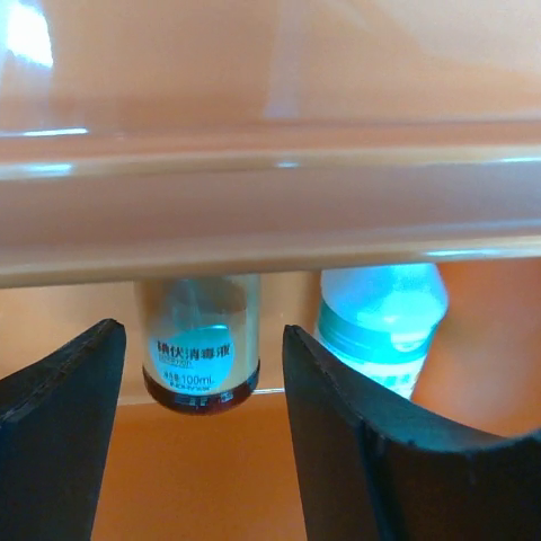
**Question:** From the camera's view, would pushing the white bottle at (383, 304) on its left side make it slide toward the brown bottle at (197, 310)?
**Answer:** no

**Question:** Suppose a straight sweep across the picture passes the white bottle at (383, 304) and then the brown bottle at (197, 310). Does it end on the left or right side?
**Answer:** left

